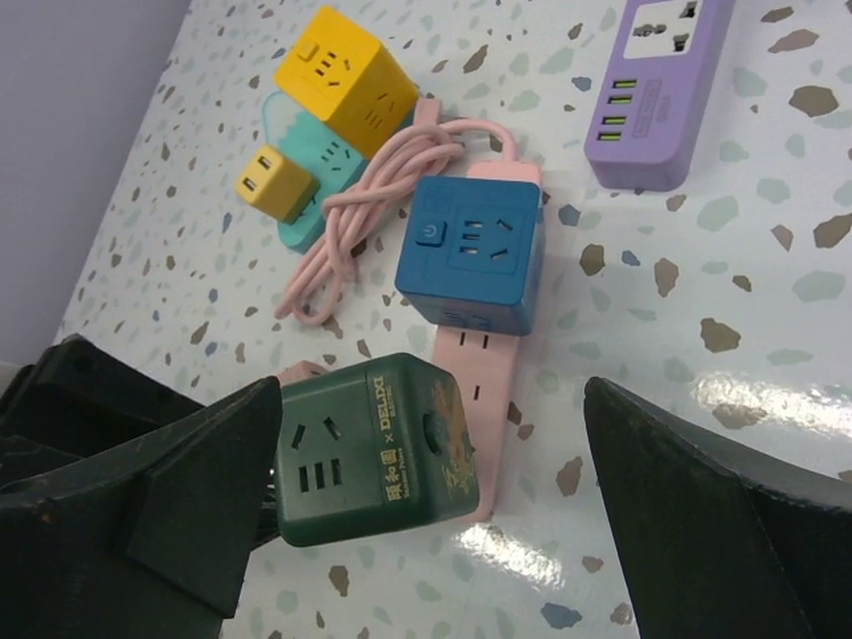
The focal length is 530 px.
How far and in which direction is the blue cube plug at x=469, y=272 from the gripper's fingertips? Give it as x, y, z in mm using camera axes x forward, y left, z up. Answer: (84, -16, 42)
